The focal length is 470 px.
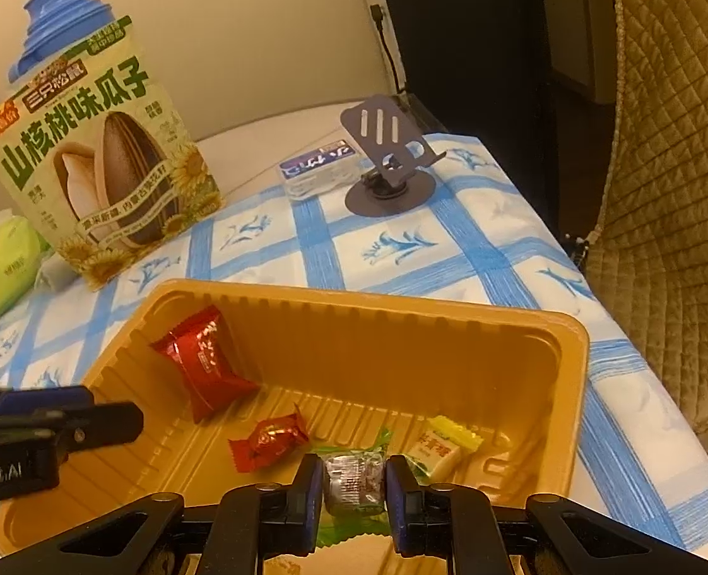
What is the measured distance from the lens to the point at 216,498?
24.8 cm

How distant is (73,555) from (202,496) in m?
0.216

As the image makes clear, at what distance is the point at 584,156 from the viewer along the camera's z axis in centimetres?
191.1

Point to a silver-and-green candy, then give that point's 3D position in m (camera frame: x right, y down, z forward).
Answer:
[353, 483], at (0.000, 0.054, 0.122)

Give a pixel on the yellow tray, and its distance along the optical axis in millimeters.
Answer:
(564, 397), 171 millimeters

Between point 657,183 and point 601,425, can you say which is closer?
point 601,425

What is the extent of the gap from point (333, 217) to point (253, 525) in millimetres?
388

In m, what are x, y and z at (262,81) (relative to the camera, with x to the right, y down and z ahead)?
(-0.219, -0.509, 1.065)

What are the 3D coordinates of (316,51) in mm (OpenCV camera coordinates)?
(-89, -573, 1038)

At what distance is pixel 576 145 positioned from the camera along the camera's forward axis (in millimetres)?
2002

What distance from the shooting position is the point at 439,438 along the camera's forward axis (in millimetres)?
230

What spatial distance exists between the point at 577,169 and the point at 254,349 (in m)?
1.947

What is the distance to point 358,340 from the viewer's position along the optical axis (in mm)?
251

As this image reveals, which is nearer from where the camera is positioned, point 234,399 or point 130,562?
point 130,562

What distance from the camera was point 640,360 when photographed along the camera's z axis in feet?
0.821

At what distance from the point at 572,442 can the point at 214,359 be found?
0.691ft

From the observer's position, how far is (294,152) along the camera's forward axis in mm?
602

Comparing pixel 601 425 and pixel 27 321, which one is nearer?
pixel 601 425

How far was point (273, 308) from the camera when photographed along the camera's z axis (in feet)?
0.880
